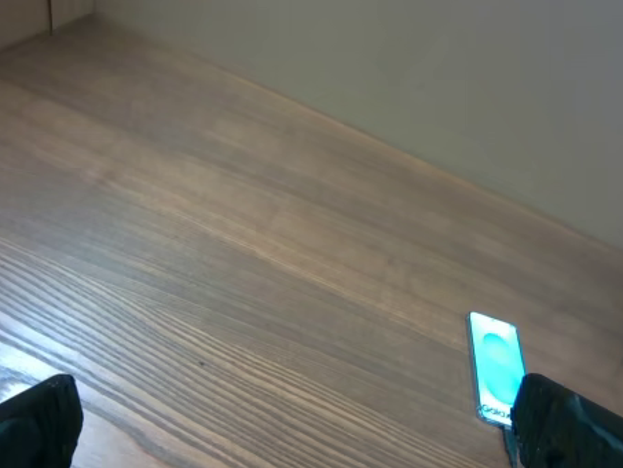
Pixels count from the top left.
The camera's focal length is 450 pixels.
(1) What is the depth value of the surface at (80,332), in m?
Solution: Around 0.400 meters.
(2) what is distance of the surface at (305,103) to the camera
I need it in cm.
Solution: Roughly 80.8 centimeters.
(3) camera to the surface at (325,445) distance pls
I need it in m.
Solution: Its depth is about 0.404 meters.
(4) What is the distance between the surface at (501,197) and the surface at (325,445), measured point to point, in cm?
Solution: roughly 58.8 centimeters
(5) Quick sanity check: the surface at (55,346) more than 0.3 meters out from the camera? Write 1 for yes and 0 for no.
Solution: 1
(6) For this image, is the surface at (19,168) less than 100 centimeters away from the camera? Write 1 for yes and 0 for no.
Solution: 1
